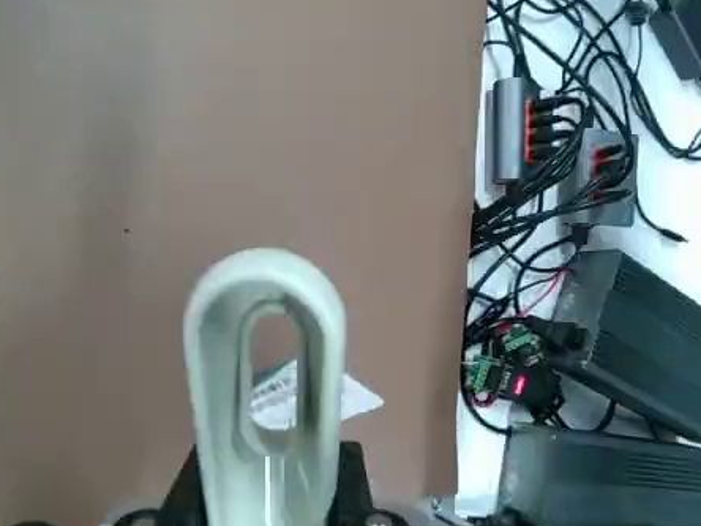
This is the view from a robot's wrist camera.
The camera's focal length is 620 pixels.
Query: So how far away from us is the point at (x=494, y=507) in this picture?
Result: roughly 22.4 inches
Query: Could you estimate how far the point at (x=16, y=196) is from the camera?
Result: roughly 15.3 inches
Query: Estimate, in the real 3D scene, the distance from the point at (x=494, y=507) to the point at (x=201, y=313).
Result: roughly 20.4 inches
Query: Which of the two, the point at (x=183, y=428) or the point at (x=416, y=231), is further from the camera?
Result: the point at (x=416, y=231)
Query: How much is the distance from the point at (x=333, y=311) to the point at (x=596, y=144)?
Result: roughly 21.0 inches
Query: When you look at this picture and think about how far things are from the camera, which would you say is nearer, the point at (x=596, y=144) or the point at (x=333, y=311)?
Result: the point at (x=333, y=311)
